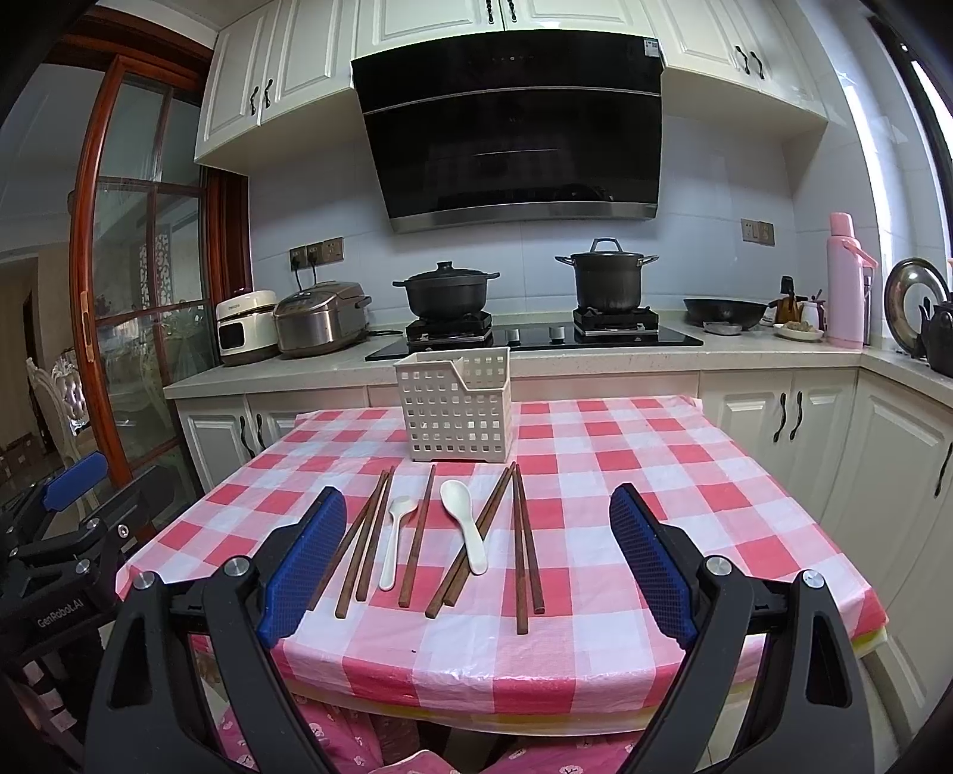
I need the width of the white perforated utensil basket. 5.8 in.
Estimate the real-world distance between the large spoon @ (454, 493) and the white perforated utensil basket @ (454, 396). 5.2 in.
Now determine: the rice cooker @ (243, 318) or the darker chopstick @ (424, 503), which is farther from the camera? The rice cooker.
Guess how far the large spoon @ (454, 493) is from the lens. 16.2 in.
